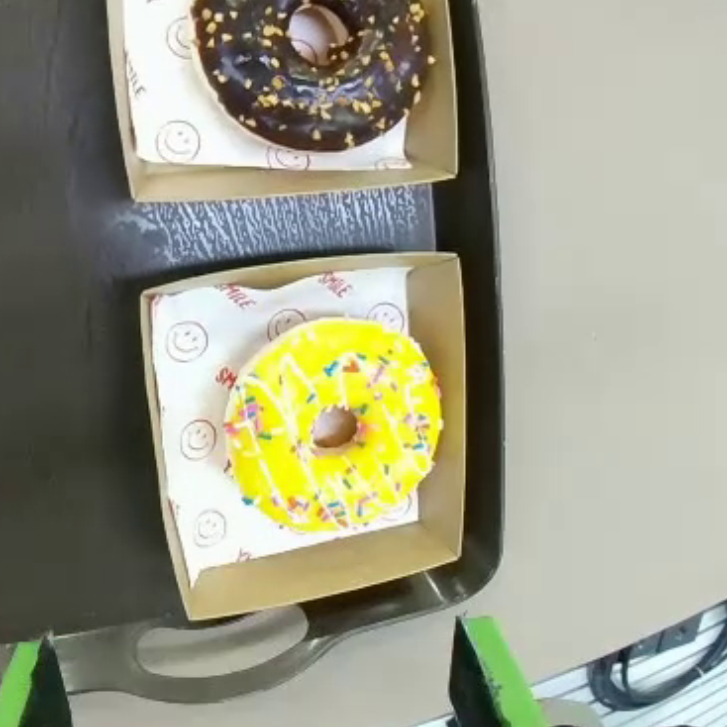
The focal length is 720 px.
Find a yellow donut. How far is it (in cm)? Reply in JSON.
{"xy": [315, 484], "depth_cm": 29.6}
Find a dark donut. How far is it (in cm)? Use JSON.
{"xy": [333, 105], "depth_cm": 24.7}
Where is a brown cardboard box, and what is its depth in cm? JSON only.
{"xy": [430, 131], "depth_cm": 27.3}
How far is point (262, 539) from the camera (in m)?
0.328
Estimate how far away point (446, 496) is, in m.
0.325
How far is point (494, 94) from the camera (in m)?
0.305
